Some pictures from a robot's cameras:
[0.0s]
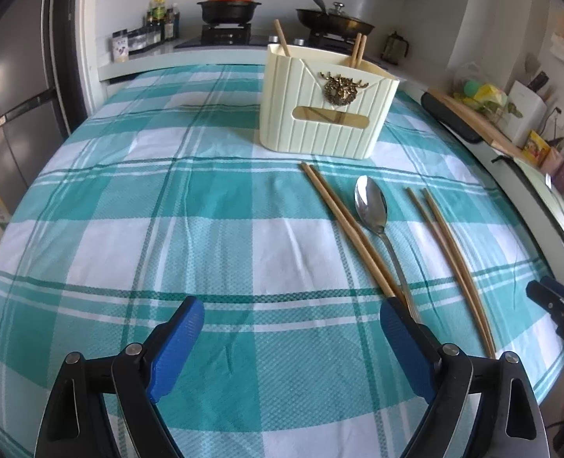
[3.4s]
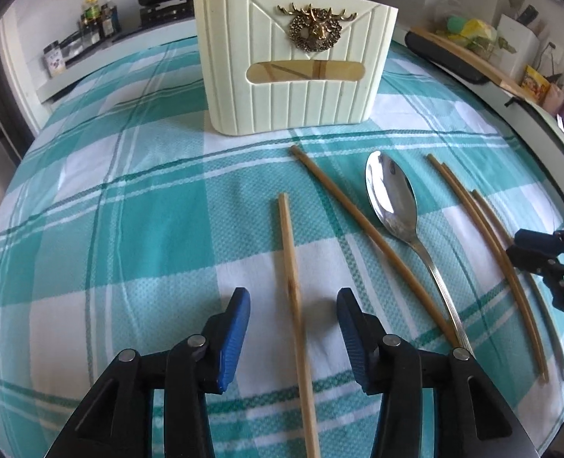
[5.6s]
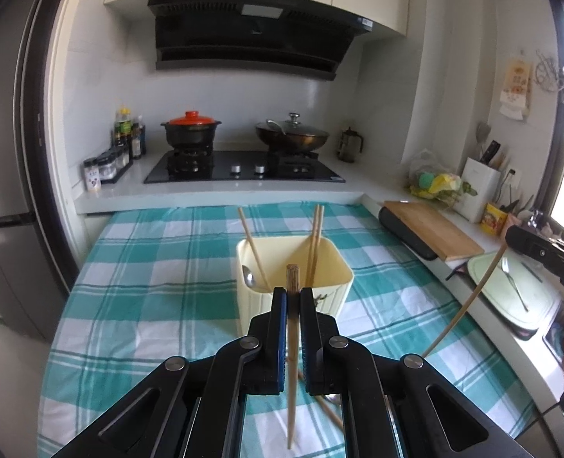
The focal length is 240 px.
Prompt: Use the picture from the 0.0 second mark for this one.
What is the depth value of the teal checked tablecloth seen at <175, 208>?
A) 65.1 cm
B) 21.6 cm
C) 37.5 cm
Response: B) 21.6 cm

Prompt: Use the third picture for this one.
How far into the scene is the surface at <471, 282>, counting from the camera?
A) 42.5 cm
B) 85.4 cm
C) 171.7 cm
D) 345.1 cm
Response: A) 42.5 cm

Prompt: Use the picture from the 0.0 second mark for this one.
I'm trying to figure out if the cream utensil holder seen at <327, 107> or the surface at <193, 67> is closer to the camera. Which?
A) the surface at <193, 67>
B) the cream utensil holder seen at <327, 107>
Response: B) the cream utensil holder seen at <327, 107>

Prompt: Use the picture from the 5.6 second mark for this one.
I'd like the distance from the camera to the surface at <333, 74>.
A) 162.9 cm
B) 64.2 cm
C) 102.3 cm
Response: C) 102.3 cm

